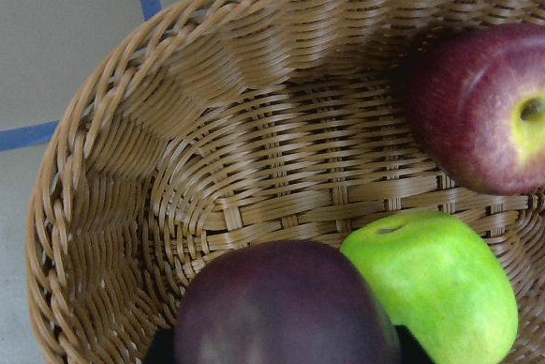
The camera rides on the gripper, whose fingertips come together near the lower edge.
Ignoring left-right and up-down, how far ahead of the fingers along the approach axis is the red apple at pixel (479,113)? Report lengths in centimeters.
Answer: 3.8 cm
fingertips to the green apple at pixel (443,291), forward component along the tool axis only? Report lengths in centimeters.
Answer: 2.9 cm
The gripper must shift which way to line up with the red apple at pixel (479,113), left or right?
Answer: right
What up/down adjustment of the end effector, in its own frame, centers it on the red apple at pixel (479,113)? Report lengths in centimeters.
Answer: 8.8 cm up
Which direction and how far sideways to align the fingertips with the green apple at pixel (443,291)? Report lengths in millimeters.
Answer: 73 mm to the right
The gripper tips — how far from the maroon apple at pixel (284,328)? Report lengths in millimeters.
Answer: 40 mm
